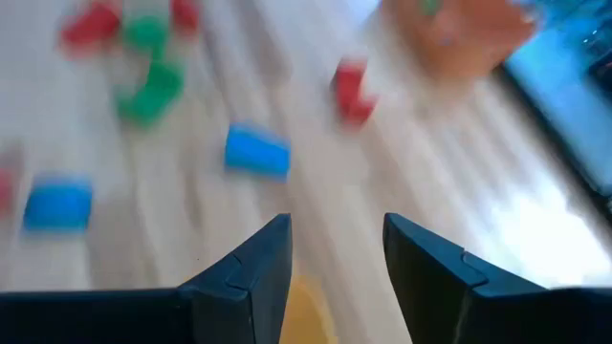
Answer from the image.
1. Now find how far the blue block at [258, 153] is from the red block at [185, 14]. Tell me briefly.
I'd say 173 mm.
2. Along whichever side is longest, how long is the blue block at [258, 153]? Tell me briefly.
Estimated 65 mm.
